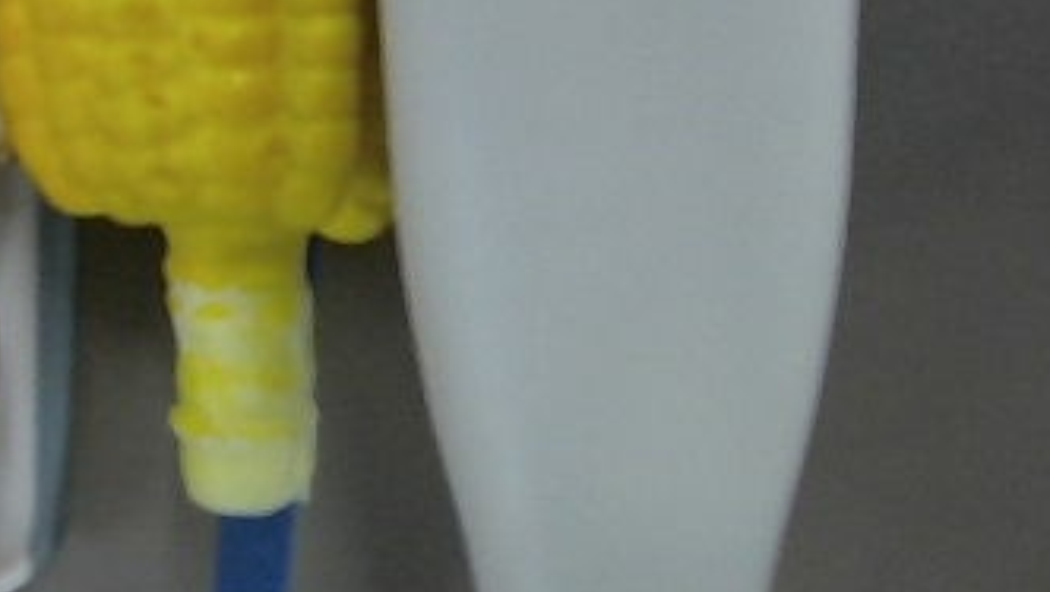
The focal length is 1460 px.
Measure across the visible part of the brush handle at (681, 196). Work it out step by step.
True size ~ 3.6 cm
Edge pixels: (400, 196), (842, 196)
Apparent size = 842 - 400 = 442 px
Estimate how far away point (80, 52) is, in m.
0.136
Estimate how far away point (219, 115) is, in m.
0.135
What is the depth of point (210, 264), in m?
0.148
